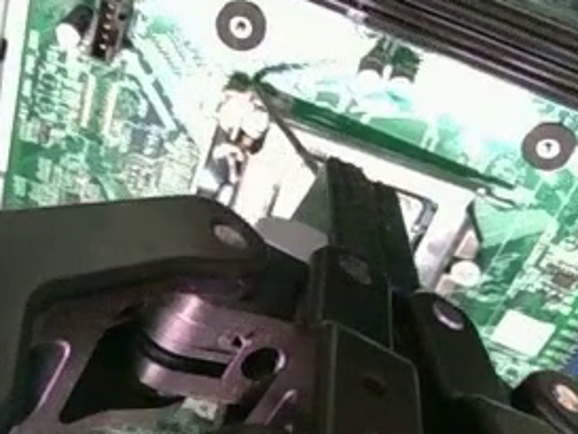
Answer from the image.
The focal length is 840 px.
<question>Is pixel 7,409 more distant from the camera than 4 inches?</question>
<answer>No</answer>
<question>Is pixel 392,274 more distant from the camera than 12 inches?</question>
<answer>No</answer>
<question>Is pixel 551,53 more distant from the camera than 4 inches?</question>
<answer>Yes</answer>
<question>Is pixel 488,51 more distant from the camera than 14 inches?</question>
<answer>No</answer>
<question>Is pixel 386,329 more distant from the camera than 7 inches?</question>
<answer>No</answer>
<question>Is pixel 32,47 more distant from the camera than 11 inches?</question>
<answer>No</answer>
